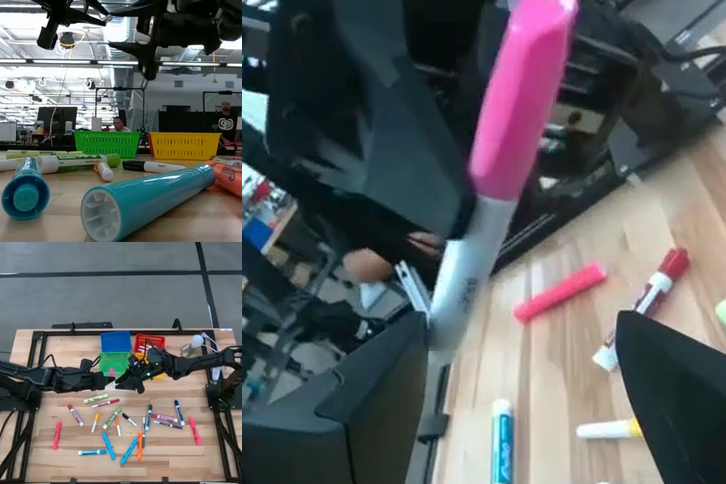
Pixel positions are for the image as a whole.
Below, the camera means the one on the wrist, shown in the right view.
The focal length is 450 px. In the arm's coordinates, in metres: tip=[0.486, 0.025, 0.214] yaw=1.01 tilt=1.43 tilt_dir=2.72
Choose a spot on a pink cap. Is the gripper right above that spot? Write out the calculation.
Pink cap: pixel (522, 89)
Going straight down, the gripper lands at: (522, 325)
Offset right in the picture ~ 0.037 m
Offset up in the picture ~ 0.001 m
Picture right, in the arm's axes = (cos(yaw), sin(yaw)) = (cos(1.01), sin(1.01)) = (0.532, 0.847)
Picture up, in the arm's axes = (-sin(yaw), cos(yaw)) = (-0.847, 0.532)
Move = offset right * picture right + offset up * picture up = 0.037 * (0.532, 0.847) + 0.001 * (-0.847, 0.532) = (0.019, 0.032) m
New position = tip + move = (0.486, 0.025) + (0.019, 0.032) = (0.505, 0.057) m
Distance to move = sqrt(0.019**2 + 0.032**2) = 0.037 m
Lined up (within 0.02 m)? 0.037 >= 0.02, so no
